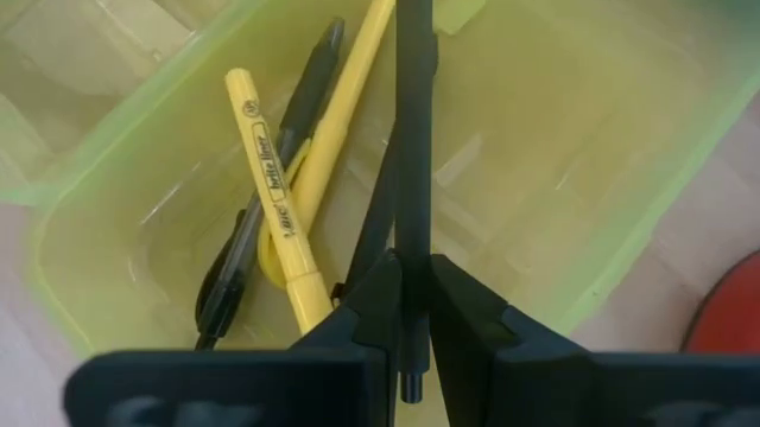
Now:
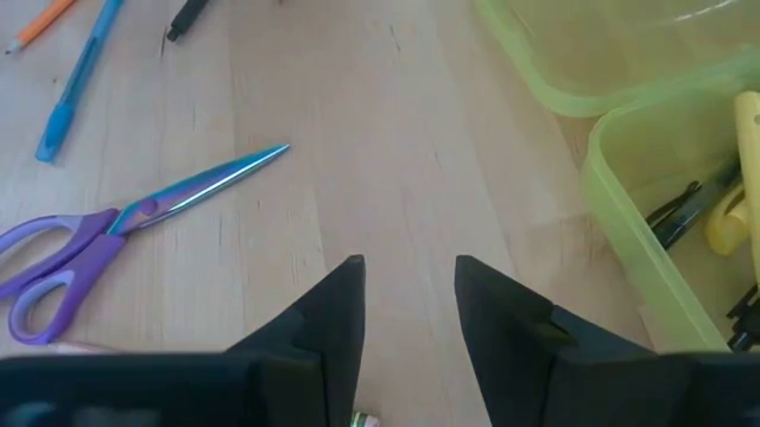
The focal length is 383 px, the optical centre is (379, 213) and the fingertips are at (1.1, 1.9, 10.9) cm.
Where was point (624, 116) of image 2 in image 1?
[69, 196]
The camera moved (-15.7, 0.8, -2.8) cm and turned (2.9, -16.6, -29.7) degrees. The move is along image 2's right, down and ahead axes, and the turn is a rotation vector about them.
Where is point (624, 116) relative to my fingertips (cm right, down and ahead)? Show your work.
In image 1: (69, 196)
Lens distortion: small
Corrected for the turn = (69, 196) rotated by (-2.9, 16.6, 29.7) degrees = (254, 114)
Parallax in x = 254 - 624 = -370 px
Pixels from centre = 254 - 379 = -125 px
Depth = (focal length * move right - pixels from centre * move ahead) / parallax = (383 * (-15.7) - (-125) * (-2.8)) / (-370) = (-6013.1 - 350) / (-370) = -6363.1 / (-370) = 17.2 cm
Right of the camera = (x - centre x) * depth / focal length = (624 - 379) * 17.2 / 383 = 11.0 cm
Down from the camera = (y - centre y) * depth / focal length = (116 - 213) * 17.2 / 383 = -4.4 cm
Offset = (right, down, depth) - fingertips = (11.0, -4.4, 17.2) - (1.1, 1.9, 10.9) = (9.9, -6.3, 6.3) cm
Between the fingers? no
